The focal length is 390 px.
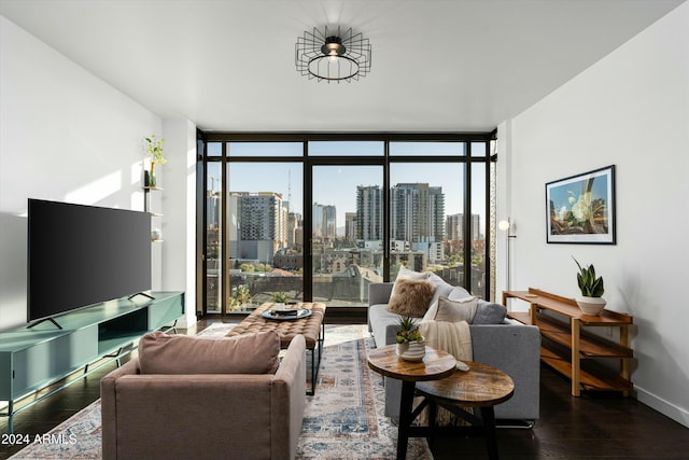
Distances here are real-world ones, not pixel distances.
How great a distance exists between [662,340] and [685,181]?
112 cm

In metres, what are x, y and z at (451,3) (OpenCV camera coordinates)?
(0.72, -1.52, 2.62)

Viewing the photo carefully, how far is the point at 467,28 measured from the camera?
2941 mm

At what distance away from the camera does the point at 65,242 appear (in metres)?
3.04

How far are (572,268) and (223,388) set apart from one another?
352 cm

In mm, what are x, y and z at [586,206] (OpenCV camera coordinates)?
(2249, -220, 3641)

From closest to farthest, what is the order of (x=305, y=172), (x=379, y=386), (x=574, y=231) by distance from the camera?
(x=379, y=386) → (x=574, y=231) → (x=305, y=172)

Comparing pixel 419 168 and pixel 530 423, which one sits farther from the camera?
pixel 419 168

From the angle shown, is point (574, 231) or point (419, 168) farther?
point (419, 168)

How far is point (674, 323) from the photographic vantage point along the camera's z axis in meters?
2.69

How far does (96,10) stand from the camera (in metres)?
2.70

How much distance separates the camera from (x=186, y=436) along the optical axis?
5.90 ft

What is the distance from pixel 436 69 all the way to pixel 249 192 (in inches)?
133

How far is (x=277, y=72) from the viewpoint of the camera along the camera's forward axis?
373cm

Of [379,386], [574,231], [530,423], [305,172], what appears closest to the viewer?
[530,423]

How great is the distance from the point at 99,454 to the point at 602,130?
14.5ft

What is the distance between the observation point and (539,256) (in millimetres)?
4531

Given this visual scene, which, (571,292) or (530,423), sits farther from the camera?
(571,292)

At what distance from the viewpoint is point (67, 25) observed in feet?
9.54

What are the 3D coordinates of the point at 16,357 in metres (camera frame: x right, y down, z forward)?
(-1.94, 0.75, 2.32)

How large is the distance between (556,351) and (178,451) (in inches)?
135

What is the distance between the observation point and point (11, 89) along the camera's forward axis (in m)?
2.89

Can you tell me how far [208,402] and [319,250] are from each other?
4.18m
